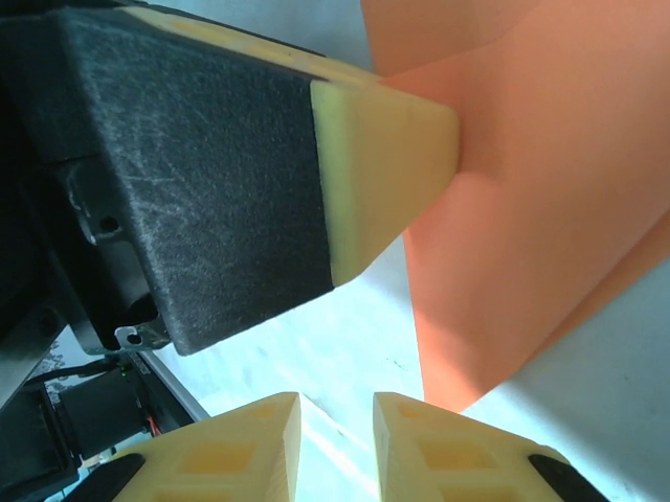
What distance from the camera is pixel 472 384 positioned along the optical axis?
10.7 centimetres

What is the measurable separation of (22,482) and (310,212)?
1.213ft

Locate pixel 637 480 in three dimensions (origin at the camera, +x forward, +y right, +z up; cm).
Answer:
(8.3, 6.1, -4.6)

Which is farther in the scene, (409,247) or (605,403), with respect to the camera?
(409,247)

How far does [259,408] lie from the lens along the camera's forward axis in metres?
0.081

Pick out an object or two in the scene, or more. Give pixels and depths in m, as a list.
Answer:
- sheet (523,209): 0.085 m

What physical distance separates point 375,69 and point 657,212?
68 mm

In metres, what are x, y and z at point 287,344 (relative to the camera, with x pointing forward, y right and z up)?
(0.172, -0.020, -0.037)

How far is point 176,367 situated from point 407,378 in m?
0.232

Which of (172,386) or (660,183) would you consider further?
(172,386)

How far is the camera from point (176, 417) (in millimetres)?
311

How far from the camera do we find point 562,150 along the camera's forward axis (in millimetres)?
77

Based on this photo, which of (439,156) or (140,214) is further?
(439,156)

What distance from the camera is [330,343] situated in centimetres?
14.9

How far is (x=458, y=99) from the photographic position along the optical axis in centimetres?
8.9

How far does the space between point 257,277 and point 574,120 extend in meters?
0.064

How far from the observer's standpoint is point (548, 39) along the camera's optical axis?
0.074 meters

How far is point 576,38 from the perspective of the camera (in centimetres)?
7.0
